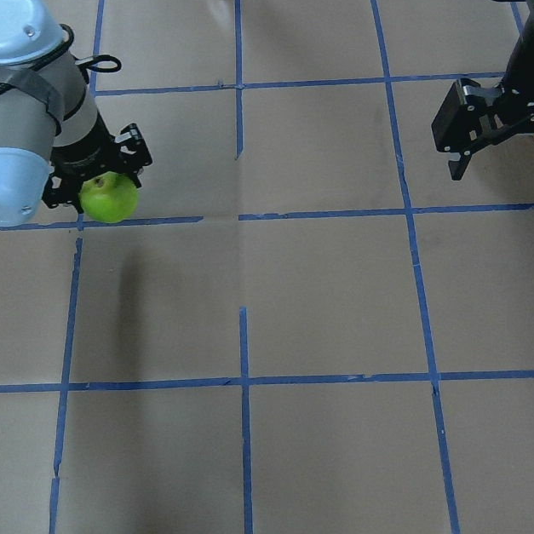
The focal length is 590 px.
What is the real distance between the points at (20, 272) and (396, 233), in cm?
55.0
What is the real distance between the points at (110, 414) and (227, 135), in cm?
44.9
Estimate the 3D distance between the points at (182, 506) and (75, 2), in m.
0.861
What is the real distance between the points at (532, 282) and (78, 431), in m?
0.644
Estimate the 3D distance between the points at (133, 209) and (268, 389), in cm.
33.4
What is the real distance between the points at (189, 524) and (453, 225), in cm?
53.9
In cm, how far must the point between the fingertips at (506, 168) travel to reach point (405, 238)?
33.0
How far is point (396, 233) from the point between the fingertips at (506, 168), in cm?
33.1
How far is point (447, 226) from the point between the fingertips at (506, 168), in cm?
33.6
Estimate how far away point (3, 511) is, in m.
0.738
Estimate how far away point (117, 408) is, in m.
0.777
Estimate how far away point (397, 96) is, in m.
0.953
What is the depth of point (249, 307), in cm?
82.7
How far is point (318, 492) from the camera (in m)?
0.723
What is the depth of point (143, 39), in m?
1.038
